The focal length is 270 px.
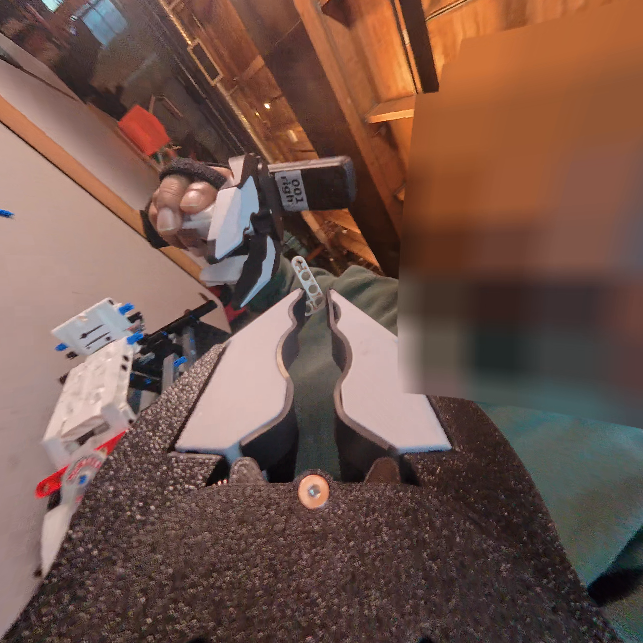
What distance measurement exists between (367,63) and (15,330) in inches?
181.25

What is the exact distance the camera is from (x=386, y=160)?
161.06 inches

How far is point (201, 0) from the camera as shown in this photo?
15.152 feet

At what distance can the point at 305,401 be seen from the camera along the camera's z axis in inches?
13.16

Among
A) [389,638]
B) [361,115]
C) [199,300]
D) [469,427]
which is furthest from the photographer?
[361,115]

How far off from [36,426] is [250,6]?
4.714 meters

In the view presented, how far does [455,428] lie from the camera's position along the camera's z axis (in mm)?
68

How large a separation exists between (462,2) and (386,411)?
3.502m

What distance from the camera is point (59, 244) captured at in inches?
12.76

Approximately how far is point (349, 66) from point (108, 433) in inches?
181.28

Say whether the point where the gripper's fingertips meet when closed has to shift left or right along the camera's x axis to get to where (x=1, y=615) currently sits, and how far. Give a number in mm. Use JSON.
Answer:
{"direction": "left", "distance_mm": 127}

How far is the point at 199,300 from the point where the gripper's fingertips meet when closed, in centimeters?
51.5

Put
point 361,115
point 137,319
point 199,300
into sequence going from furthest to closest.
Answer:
1. point 361,115
2. point 199,300
3. point 137,319

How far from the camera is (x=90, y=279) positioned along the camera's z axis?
322mm

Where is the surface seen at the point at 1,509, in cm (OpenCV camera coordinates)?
(-15.2, 8.9, 12.8)

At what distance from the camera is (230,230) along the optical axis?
172 millimetres

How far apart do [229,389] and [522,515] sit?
2.88 inches

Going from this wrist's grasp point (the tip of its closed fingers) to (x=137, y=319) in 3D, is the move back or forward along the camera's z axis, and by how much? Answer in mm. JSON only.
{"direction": "forward", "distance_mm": 38}

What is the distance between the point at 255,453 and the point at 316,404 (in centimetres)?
26.8

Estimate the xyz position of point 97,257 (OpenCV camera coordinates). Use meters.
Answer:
(-0.311, -0.089, 0.375)

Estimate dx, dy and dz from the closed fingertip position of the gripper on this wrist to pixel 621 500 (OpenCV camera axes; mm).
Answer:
(213, 142, 39)

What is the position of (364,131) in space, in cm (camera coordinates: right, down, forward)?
(61.0, -266.8, 379.4)

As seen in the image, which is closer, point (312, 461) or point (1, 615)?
point (1, 615)

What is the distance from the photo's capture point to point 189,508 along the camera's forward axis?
4.9cm

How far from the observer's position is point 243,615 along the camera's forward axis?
0.126 feet

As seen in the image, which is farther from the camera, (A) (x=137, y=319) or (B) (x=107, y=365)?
(A) (x=137, y=319)

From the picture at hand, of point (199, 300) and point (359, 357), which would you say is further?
point (199, 300)
